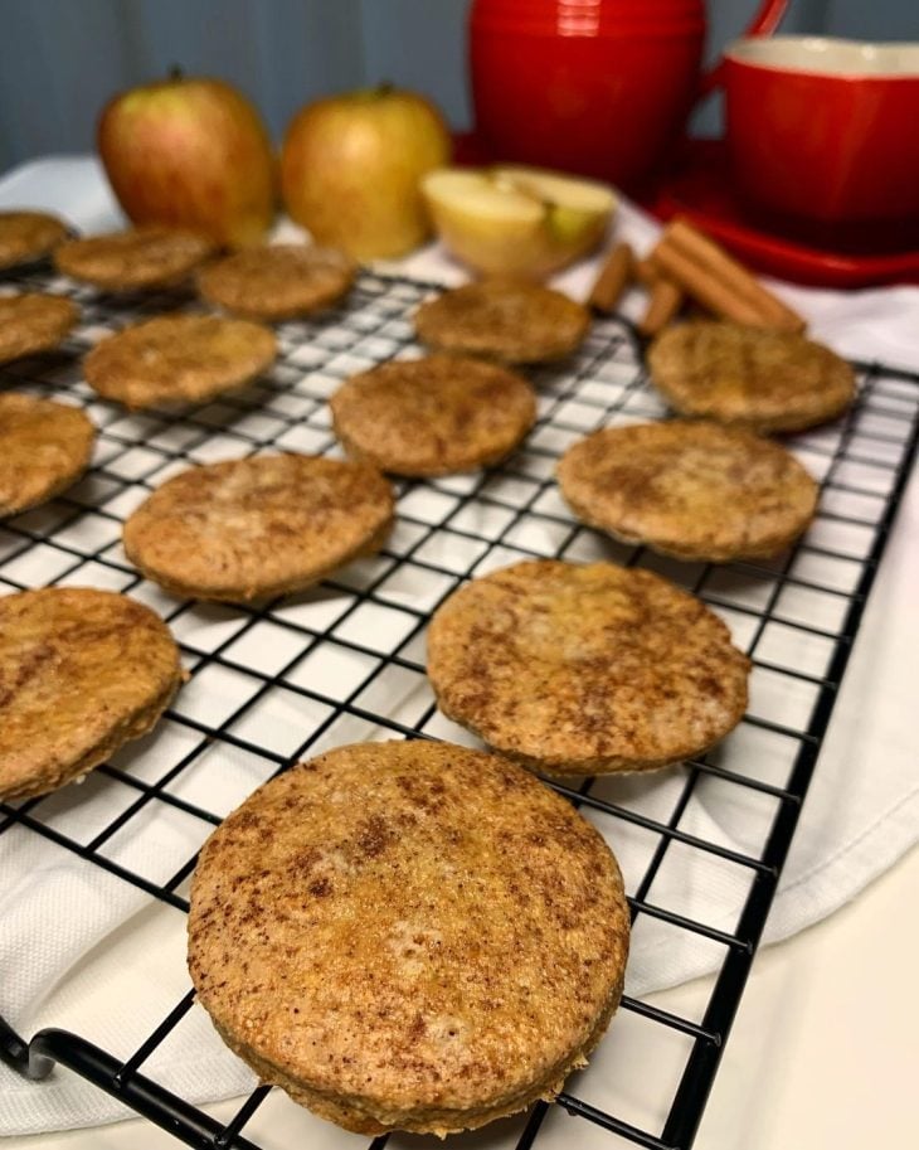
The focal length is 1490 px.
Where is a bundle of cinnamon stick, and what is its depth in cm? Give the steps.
Pixel: (689, 280)
Opposite edges: (603, 267), (802, 320)
Size in the image = √((802 - 603)² + (320 - 267)²) = 206 px
True size ≈ 7.8 cm
Distance = focal length · true size / size in the image = 1490 · 7.8 / 206 = 56.4 cm
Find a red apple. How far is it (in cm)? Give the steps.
Pixel: (190, 159)
Opposite edges: (106, 105), (273, 213)
Size in the image = √((273 - 106)² + (213 - 105)²) = 199 px
True size ≈ 8.3 cm
Distance = focal length · true size / size in the image = 1490 · 8.3 / 199 = 62.1 cm
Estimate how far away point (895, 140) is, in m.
0.537
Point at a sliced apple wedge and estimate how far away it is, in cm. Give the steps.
Pixel: (515, 217)
Opposite edges: (429, 209), (606, 224)
Size in the image = √((606 - 429)² + (224 - 209)²) = 178 px
True size ≈ 7.1 cm
Distance = focal length · true size / size in the image = 1490 · 7.1 / 178 = 59.4 cm
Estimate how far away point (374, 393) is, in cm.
50.4
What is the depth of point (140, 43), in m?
0.770
